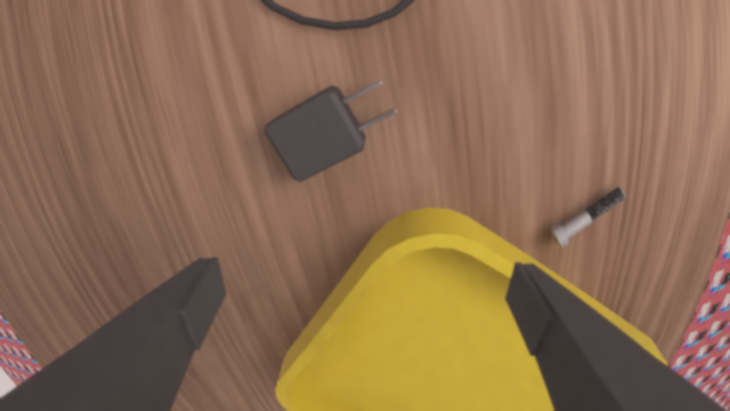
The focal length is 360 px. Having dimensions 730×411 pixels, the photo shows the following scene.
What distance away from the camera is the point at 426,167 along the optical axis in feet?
0.52

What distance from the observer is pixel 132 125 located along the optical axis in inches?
6.17

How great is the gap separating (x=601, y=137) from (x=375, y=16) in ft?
0.39

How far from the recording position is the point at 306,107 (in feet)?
0.44

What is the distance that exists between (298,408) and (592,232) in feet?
0.70

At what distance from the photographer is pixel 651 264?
17.7cm

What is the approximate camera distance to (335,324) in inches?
6.76

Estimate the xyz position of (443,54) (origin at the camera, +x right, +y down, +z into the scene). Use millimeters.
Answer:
(32, -62, 138)

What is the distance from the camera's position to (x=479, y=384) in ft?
0.73

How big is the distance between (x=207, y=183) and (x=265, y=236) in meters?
0.04

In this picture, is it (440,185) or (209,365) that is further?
(209,365)

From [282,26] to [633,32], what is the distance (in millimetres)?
162

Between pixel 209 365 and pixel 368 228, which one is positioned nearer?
pixel 368 228

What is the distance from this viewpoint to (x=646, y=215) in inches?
6.42

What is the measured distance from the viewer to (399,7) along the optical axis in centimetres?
12.7

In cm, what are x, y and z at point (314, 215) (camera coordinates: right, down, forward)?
(-2.5, 0.5, 17.3)
